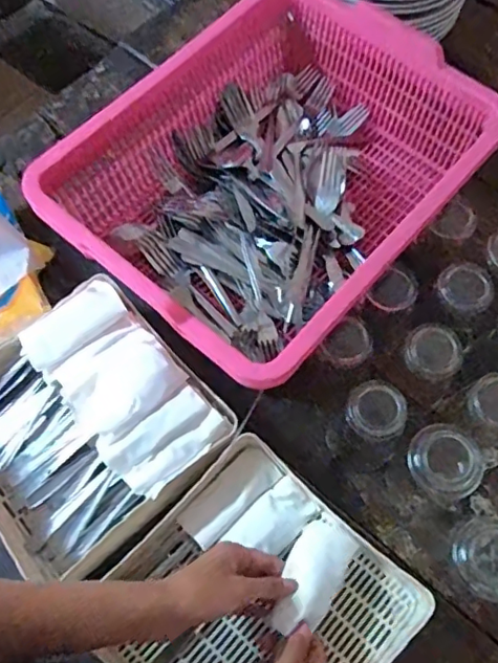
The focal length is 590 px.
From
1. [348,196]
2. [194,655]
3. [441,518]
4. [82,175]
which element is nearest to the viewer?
[194,655]

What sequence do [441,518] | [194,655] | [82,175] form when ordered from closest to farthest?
[194,655]
[441,518]
[82,175]

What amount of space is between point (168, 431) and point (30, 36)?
1.75 meters

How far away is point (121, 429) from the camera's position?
50.6cm

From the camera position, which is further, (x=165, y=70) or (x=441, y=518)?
(x=165, y=70)

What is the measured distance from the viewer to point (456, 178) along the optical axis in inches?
21.42

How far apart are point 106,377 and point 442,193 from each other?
0.35 meters

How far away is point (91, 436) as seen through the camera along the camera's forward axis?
1.726 ft

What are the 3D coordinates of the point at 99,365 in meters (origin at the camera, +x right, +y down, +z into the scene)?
(-0.134, 0.030, 0.535)

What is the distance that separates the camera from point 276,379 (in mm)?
484

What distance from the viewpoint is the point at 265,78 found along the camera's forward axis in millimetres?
730

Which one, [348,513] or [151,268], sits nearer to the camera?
[348,513]

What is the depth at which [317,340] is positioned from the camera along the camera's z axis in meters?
0.49

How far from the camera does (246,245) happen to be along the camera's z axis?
62.2cm

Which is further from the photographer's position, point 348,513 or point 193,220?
point 193,220

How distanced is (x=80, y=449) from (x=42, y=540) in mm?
86

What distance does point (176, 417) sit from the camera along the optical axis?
514mm

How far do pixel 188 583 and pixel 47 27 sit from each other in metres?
1.84

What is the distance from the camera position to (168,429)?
20.15 inches

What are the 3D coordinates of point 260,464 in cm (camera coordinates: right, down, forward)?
(1.1, 12.4, 54.2)

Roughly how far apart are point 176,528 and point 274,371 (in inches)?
6.82

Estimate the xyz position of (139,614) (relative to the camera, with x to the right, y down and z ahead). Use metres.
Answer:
(-0.075, 0.195, 0.403)

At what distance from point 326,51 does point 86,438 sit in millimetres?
496
